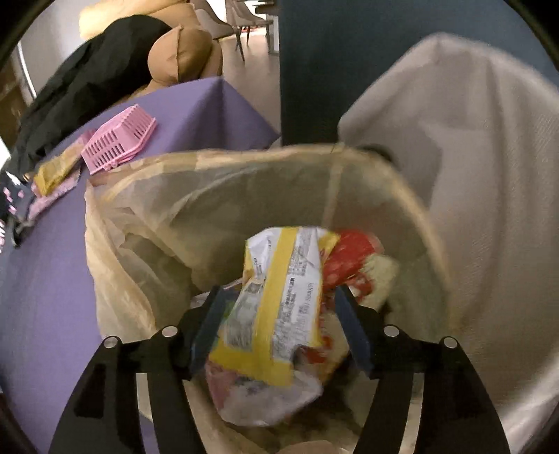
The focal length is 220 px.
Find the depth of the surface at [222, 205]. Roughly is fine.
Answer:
I'd say 17 centimetres.
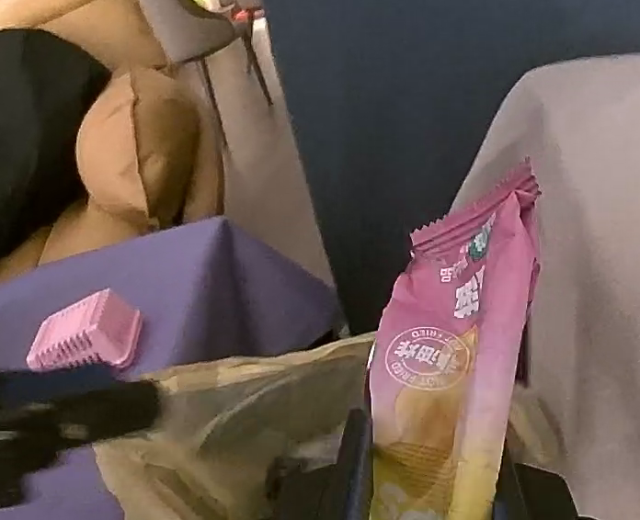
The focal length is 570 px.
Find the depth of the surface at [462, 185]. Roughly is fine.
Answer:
I'd say 40 centimetres.
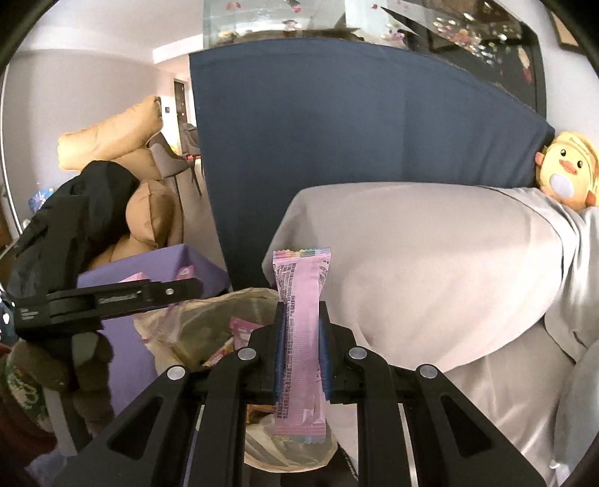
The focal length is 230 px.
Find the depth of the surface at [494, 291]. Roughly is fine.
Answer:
I'd say 19 centimetres.
